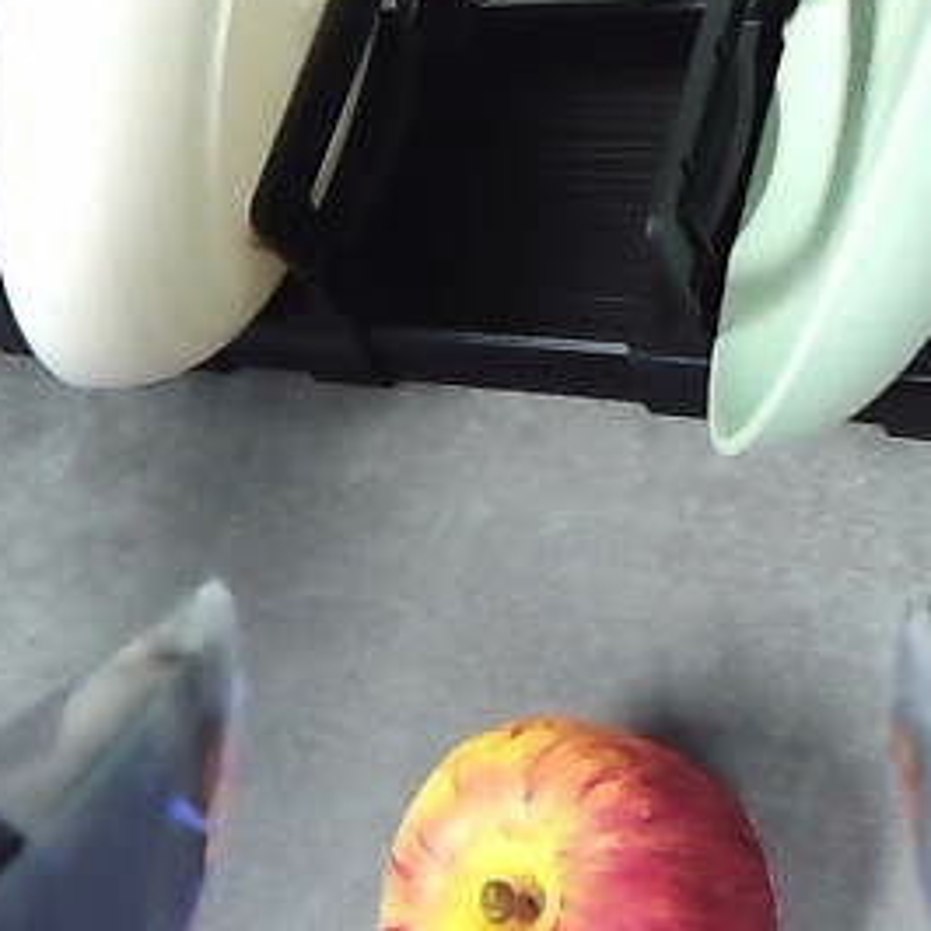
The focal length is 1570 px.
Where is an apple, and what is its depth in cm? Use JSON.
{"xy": [579, 901], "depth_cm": 27.1}
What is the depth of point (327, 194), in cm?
41.1
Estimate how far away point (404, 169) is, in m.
0.429
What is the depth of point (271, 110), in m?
0.359
